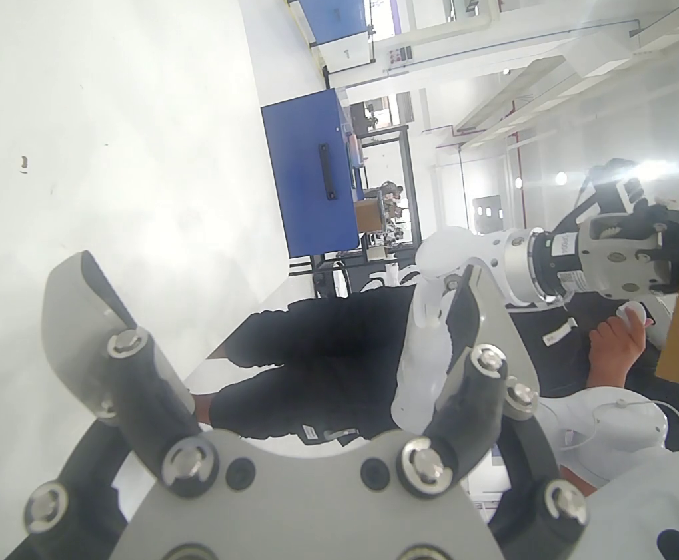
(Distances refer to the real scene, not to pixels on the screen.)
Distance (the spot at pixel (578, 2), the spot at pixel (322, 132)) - 19.7 ft
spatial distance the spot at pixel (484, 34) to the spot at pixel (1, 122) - 20.6 ft
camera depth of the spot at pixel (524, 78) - 18.8 ft
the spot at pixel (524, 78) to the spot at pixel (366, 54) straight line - 9.9 ft
